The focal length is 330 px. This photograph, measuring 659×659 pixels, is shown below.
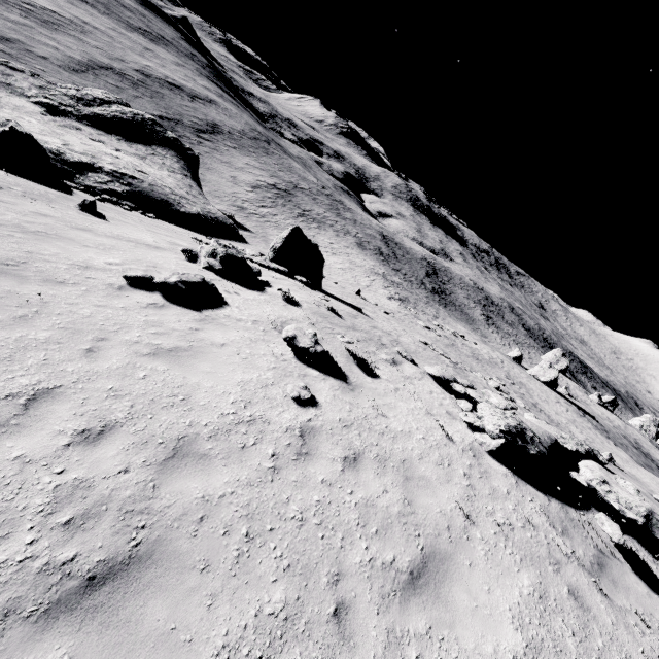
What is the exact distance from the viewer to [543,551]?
19.8 feet

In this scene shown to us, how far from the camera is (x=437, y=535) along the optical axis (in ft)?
18.5

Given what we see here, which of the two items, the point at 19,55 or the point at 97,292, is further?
the point at 19,55

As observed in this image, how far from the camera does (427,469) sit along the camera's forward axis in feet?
22.1

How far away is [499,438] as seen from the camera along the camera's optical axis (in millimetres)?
7664

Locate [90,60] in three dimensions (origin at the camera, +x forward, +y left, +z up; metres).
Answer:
(54.81, 39.82, 44.79)

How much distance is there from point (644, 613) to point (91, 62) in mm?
82390

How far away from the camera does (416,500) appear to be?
19.8 ft

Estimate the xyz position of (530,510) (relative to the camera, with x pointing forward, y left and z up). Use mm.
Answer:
(6758, -4129, -3706)

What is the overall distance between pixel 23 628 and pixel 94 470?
5.33 feet

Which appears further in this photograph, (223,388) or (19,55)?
(19,55)

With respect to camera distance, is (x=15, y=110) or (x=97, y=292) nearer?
(x=97, y=292)

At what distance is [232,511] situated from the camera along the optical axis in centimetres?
462

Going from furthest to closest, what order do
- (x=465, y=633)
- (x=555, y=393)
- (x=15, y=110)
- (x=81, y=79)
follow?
(x=81, y=79)
(x=555, y=393)
(x=15, y=110)
(x=465, y=633)

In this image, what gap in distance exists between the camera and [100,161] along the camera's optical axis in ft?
72.2

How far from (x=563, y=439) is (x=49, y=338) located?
12.8 meters

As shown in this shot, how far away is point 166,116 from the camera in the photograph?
55938 mm

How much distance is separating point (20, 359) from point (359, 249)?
183 feet

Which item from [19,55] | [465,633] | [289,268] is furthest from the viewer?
[19,55]

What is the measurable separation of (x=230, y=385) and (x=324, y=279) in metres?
22.9

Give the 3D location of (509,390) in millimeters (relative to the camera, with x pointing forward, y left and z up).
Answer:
(21922, -11954, -4076)

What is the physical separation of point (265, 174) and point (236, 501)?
221ft

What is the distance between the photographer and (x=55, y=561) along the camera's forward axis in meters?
3.49
